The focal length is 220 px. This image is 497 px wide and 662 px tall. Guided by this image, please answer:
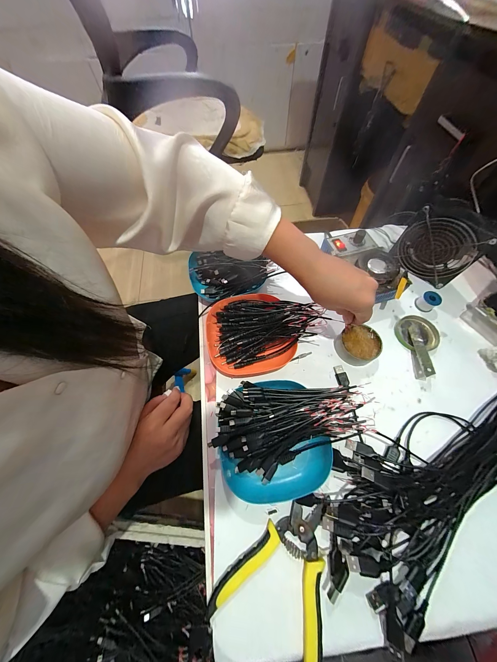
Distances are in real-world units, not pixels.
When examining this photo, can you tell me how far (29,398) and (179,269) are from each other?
1.030 m

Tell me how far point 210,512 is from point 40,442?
205 mm

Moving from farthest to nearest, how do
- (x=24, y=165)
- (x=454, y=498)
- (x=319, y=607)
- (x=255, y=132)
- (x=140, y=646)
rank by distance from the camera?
(x=255, y=132)
(x=140, y=646)
(x=454, y=498)
(x=319, y=607)
(x=24, y=165)

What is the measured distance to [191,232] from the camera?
0.307 metres

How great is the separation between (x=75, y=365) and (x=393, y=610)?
0.405 metres

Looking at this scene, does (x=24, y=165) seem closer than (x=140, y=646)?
Yes

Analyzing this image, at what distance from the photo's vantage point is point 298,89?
1.209 m

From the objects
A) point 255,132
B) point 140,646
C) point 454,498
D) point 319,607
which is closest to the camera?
point 319,607

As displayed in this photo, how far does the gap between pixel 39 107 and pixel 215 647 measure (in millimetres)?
516

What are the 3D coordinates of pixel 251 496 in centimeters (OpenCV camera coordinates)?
(0.3, 19.7, 26.2)

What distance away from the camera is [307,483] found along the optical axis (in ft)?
0.888

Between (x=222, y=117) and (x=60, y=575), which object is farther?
(x=222, y=117)

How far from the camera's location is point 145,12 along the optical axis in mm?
1055

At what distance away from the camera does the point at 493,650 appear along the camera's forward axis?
1.253 ft

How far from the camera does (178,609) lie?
0.377m

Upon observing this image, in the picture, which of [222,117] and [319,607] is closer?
[319,607]

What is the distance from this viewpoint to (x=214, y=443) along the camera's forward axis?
0.917 ft

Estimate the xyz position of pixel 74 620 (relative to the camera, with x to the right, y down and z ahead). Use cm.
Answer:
(-29.6, 49.2, 37.5)

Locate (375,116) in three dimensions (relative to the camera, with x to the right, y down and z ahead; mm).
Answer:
(431, -727, 749)

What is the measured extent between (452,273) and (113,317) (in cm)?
55.4

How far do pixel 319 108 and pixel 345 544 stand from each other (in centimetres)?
158.1

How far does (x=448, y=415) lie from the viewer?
32.2 centimetres

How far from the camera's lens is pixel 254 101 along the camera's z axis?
1420 millimetres
